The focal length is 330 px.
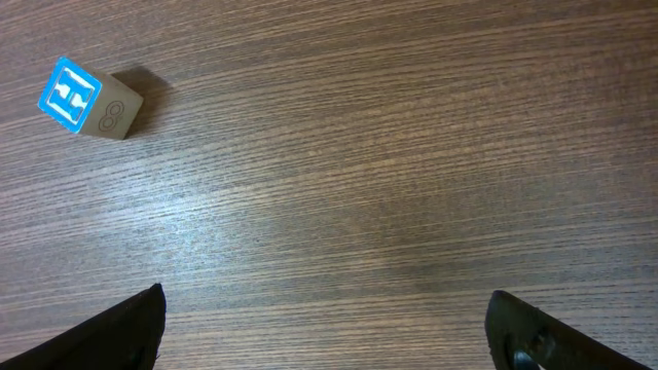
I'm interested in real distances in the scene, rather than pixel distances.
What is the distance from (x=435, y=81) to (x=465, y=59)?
0.059ft

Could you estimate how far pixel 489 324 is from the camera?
9.4cm

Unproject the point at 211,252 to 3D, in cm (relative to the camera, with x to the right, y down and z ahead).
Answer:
(-6.6, 3.9, 19.2)

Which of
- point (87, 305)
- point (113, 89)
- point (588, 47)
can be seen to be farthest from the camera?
point (87, 305)

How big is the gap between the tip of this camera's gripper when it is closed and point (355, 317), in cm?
9.1

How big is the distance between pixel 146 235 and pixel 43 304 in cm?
8.8

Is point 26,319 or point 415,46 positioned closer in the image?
point 415,46

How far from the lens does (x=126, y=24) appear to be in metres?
0.200

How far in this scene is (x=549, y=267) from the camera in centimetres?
16.1

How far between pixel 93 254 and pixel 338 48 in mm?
193

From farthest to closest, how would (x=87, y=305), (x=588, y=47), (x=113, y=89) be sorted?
(x=87, y=305), (x=113, y=89), (x=588, y=47)

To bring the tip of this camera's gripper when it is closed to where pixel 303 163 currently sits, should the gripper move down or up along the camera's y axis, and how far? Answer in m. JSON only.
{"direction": "up", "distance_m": 0.046}

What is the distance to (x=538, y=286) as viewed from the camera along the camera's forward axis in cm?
16.1

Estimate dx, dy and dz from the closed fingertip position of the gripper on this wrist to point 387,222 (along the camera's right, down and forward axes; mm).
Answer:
(32, -15, 79)

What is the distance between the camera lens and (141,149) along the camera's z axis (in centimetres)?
19.9

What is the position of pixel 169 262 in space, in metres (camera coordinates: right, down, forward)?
(-0.093, 0.047, 0.196)

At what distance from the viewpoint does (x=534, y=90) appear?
0.529ft

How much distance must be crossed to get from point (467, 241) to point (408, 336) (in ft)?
0.191

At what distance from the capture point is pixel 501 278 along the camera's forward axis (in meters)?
0.164

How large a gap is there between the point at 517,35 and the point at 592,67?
37 millimetres

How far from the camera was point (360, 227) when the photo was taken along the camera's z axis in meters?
0.176

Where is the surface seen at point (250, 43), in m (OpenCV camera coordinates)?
(-0.042, -0.079, 0.186)

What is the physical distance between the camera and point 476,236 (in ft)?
0.546

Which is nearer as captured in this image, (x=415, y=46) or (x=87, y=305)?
(x=415, y=46)

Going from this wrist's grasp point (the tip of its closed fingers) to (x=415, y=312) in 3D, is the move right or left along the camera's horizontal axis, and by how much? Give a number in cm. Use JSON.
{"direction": "right", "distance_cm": 4.7}

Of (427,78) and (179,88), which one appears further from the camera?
(179,88)

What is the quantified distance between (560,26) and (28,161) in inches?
12.45
